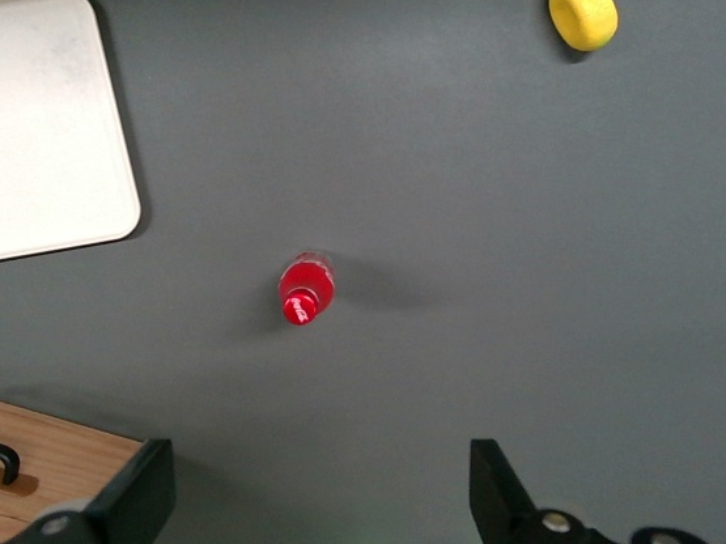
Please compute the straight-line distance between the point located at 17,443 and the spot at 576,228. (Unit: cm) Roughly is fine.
68
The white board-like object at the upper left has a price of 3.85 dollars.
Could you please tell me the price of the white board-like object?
3.85 dollars.
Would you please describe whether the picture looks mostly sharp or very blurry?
Mostly sharp.
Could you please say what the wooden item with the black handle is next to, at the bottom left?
It is next to one of the black gripper fingers.
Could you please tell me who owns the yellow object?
Sorry, the photo can't tell.
